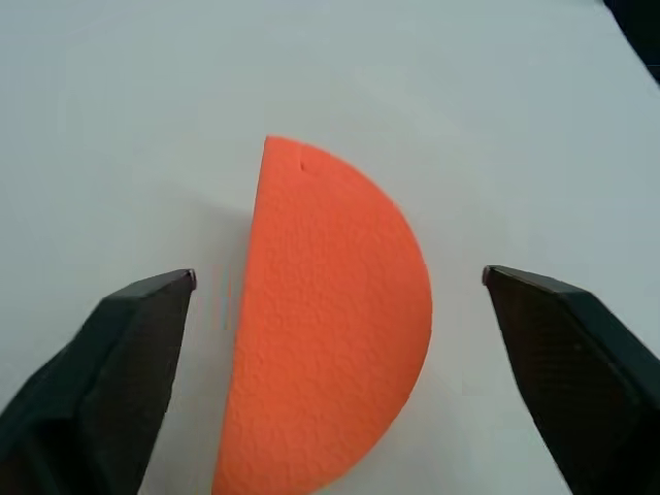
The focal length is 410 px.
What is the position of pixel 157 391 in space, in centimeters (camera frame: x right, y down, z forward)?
(-3.1, 2.6, 7.5)

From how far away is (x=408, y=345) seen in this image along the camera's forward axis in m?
0.098

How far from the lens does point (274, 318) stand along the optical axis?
0.095 metres

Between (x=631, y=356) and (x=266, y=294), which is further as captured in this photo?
(x=266, y=294)

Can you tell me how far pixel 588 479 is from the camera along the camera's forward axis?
0.065 meters

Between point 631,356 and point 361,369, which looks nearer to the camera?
point 631,356

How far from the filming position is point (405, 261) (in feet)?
0.354

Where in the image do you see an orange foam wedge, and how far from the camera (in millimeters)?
(327,339), 95 millimeters

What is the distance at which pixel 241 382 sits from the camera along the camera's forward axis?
0.287 ft

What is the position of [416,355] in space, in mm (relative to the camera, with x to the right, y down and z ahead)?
(22, 26, 98)

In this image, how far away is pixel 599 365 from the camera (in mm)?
61

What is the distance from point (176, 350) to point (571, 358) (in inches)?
2.90

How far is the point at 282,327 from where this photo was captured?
0.309ft

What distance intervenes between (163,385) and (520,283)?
74 millimetres

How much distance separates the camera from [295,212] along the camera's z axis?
0.109 m

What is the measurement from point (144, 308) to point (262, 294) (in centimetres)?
3.0
